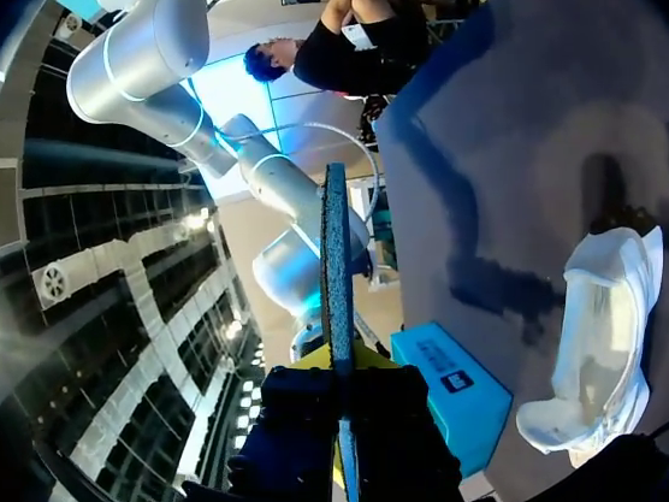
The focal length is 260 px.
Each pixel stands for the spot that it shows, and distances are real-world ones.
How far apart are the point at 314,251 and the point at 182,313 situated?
606.7 centimetres

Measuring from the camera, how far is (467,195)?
412mm

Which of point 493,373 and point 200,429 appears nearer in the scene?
point 493,373

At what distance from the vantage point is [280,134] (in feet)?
5.87

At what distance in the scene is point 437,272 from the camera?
612 mm

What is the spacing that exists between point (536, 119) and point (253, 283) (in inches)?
98.22

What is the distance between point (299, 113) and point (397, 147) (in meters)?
1.39

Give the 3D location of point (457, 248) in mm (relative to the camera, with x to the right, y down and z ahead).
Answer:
(257, -4, 489)

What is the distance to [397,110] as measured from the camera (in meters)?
0.61

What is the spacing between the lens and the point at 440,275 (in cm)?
59.2

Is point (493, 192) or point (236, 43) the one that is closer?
point (493, 192)

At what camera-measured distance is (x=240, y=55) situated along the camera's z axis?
1110 millimetres

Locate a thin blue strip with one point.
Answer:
(333, 276)

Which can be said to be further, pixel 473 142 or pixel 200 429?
pixel 200 429

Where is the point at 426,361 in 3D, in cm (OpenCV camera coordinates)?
(20.5, 25.2, 51.0)

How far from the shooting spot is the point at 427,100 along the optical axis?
449 mm

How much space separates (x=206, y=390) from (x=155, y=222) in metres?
4.16

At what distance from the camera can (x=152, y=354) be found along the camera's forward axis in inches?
147.35
